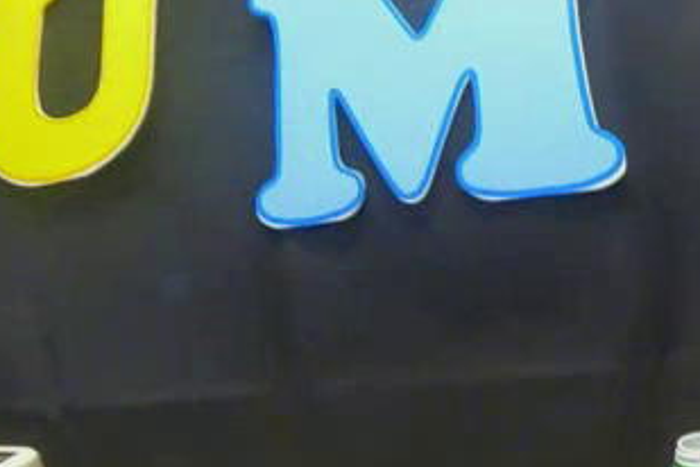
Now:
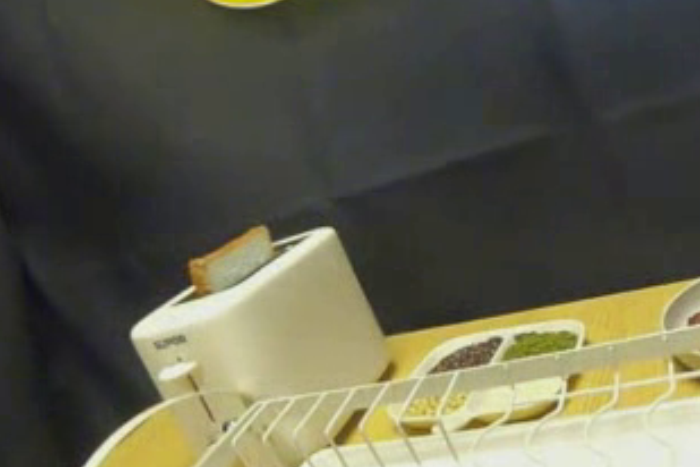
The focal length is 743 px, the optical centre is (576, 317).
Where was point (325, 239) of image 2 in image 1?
[27, 461]
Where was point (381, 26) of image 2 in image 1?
[122, 239]
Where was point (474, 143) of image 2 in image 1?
[185, 383]
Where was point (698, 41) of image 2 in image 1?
[420, 320]
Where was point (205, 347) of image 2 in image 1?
out of view
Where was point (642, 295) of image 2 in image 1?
out of view
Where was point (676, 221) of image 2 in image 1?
out of view
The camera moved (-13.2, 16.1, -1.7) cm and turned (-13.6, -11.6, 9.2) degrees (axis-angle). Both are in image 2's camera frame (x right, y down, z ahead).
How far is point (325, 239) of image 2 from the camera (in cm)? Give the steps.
In image 1: (27, 461)
Lens distortion: too large to triangulate
Depth: about 62.8 cm
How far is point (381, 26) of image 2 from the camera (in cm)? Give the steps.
In image 1: (122, 239)
Lens distortion: too large to triangulate
Depth: about 68.7 cm
